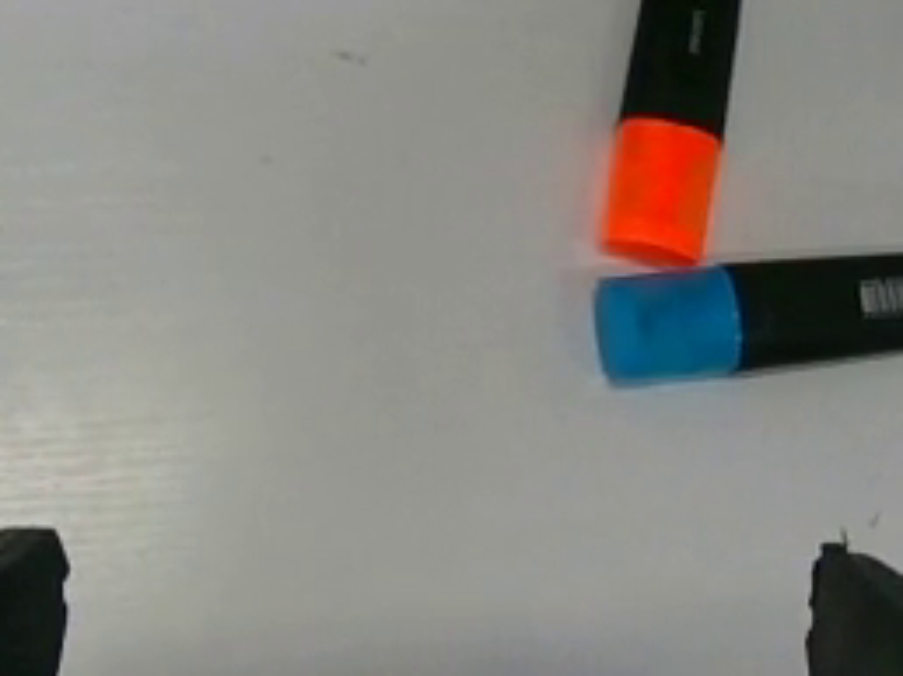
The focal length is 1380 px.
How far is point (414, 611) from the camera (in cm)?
32.4
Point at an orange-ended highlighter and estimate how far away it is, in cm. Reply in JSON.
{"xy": [677, 61], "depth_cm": 34.1}
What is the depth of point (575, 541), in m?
0.335
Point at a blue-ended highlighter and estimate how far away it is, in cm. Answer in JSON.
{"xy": [789, 313], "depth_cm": 33.8}
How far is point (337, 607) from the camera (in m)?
0.320
